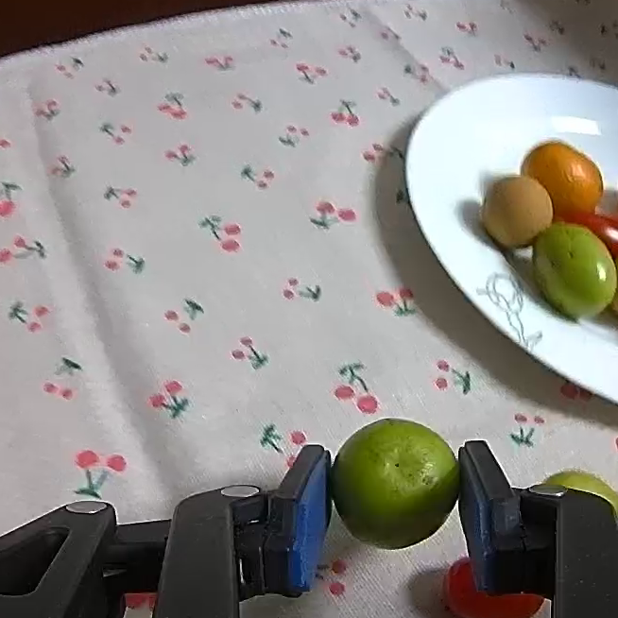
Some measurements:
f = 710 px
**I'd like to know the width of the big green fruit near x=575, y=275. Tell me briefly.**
It measures about 34 mm.

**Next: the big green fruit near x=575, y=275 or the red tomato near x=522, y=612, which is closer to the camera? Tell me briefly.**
The red tomato is closer.

